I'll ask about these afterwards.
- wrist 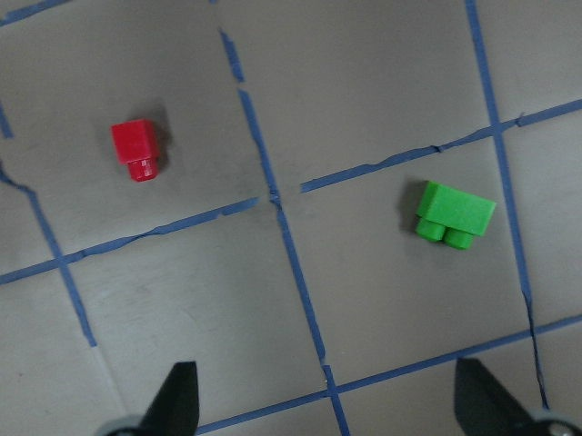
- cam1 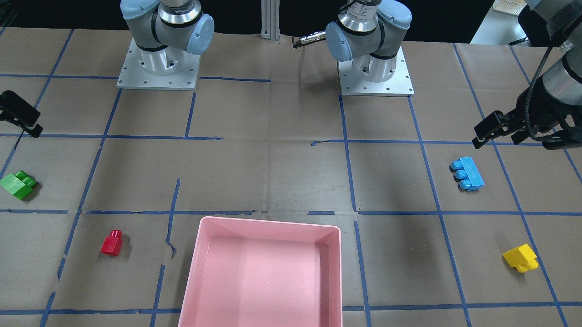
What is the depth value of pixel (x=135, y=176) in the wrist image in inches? 16.2 in.
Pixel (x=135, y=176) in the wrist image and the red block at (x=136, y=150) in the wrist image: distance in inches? 1.1 in.
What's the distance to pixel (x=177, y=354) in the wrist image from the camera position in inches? 18.7 in.
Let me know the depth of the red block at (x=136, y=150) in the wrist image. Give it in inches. 15.7 in.
